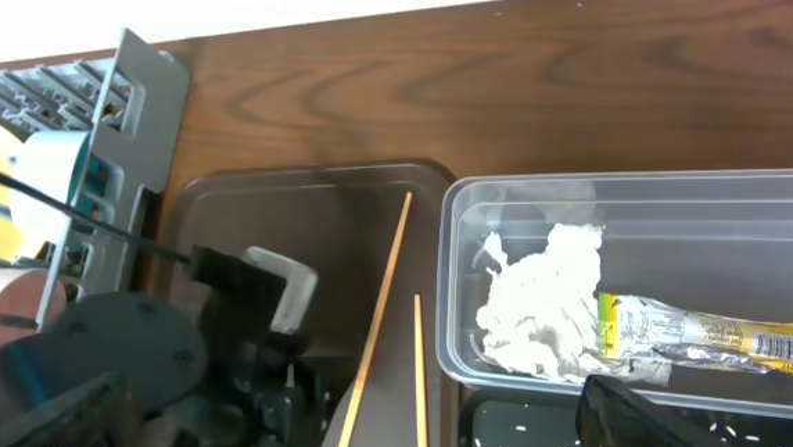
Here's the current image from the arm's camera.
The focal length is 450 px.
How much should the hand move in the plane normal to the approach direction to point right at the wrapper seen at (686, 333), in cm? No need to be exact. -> 23 centimeters right, 11 centimeters down
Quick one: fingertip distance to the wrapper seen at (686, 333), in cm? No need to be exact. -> approx 31 centimeters
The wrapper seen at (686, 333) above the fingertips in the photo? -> yes
